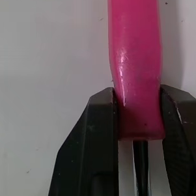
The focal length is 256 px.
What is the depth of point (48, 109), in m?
0.099
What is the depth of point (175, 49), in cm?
10.6
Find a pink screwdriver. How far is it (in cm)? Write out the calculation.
Position in the image: (135, 49)
Edge pixels: (113, 81), (159, 80)
Span in pixels = √((159 - 113)² + (81 - 80)²) = 46 px
Physical span ≈ 1.7 cm
Distance = focal length · physical span / span in pixels = 256 · 1.7 / 46 = 9.5 cm
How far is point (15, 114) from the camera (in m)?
0.100
